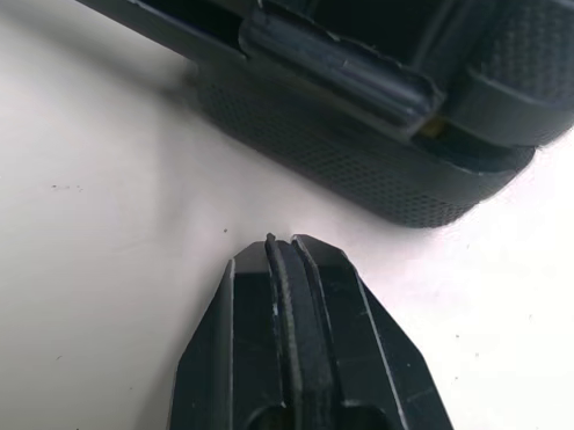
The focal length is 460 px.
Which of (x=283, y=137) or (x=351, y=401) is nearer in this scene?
(x=351, y=401)

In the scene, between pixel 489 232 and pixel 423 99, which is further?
pixel 489 232

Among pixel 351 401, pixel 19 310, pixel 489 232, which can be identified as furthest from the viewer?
pixel 489 232

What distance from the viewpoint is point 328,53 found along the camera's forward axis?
6.3 cm

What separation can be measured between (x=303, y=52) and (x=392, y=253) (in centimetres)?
5.5

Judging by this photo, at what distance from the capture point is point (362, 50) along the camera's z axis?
6.3 centimetres

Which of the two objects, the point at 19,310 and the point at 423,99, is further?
the point at 19,310

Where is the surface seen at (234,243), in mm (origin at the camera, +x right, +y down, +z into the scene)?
(-12, 6, 99)

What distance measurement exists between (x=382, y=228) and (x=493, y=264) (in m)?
0.027

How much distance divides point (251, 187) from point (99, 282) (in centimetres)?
3.9

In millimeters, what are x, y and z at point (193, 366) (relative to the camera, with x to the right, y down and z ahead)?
(-13, 21, 61)

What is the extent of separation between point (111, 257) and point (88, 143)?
0.098 ft

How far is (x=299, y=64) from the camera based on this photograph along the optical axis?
2.50 inches

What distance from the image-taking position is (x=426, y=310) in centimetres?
9.9

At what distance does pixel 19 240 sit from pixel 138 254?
2.6 centimetres

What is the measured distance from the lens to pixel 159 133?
0.354 ft

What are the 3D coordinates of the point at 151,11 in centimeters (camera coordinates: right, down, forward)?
(-2.4, -3.6, 7.8)

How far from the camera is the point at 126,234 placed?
0.316 feet

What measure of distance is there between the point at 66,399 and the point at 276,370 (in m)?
0.046

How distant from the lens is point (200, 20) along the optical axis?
0.075 metres

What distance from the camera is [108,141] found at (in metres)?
0.105

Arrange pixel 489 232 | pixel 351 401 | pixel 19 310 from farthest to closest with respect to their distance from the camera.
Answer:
pixel 489 232, pixel 19 310, pixel 351 401

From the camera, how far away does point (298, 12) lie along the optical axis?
2.49 inches
